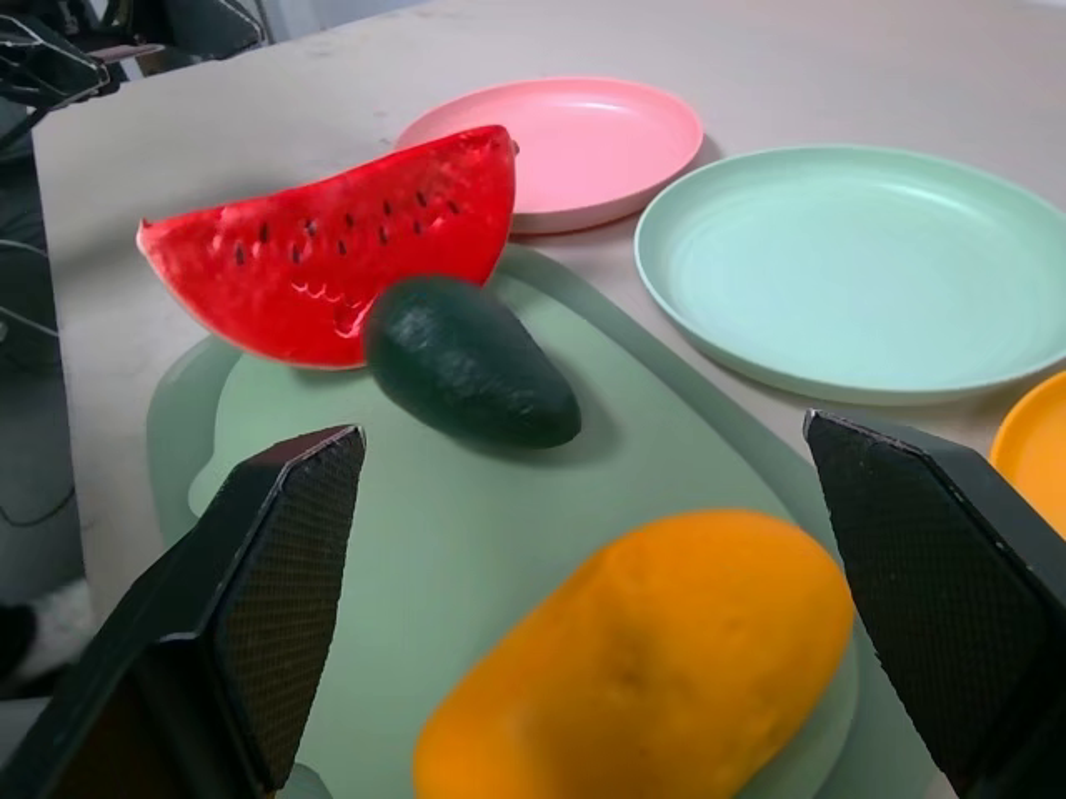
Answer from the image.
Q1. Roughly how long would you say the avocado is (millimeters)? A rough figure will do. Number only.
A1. 85

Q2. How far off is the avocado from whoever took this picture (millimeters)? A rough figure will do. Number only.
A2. 232

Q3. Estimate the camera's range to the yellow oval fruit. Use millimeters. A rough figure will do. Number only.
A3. 140

